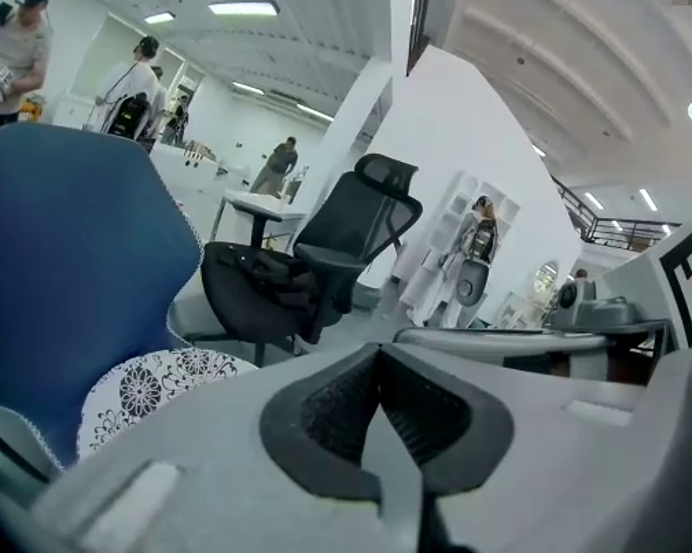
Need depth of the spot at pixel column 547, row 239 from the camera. 223 cm
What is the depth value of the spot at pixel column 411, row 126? 224 cm
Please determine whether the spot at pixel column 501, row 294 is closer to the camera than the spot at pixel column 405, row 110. No
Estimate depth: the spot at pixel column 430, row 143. 224 cm
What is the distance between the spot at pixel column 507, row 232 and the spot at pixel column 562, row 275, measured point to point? 136 cm
